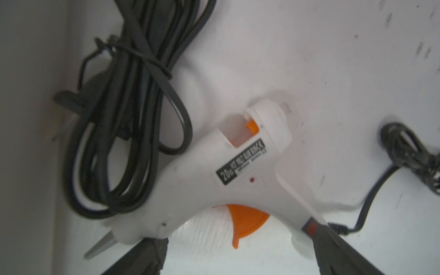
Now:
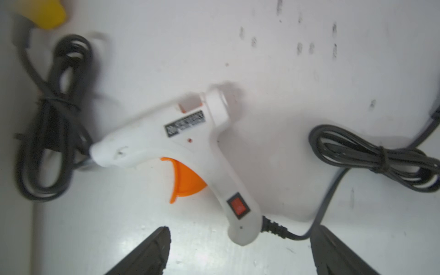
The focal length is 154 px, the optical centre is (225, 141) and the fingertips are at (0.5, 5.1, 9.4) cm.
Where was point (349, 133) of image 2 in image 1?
[415, 137]
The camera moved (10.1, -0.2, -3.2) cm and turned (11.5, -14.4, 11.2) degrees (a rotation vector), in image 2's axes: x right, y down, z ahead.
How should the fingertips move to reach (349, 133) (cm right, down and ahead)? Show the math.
Same point in image 1: (415, 137)
Lens distortion: small
Corrected for the turn = (415, 137) rotated by (-11.5, 14.4, -11.2) degrees = (551, 114)
Parallax in x = 551 − 349 = 202 px
Pixels from centre = 551 − 225 = 326 px
Depth = (focal length × move right − pixels from centre × move ahead) ÷ parallax = (154 × 10.1 − 326 × (-3.2)) ÷ 202 = (1555.4 − (-1043.2)) ÷ 202 = 2598.6 ÷ 202 = 12.9 cm
Right of the camera = (x − centre x) × depth ÷ focal length = (349 − 225) × 12.9 ÷ 154 = 10.4 cm
Down from the camera = (y − centre y) × depth ÷ focal length = (133 − 141) × 12.9 ÷ 154 = -0.7 cm
Offset = (right, down, depth) − fingertips = (10.4, -0.7, 12.9) − (0.5, 5.1, 9.4) = (9.9, -5.8, 3.5) cm
Is that point where the fingertips would close? no
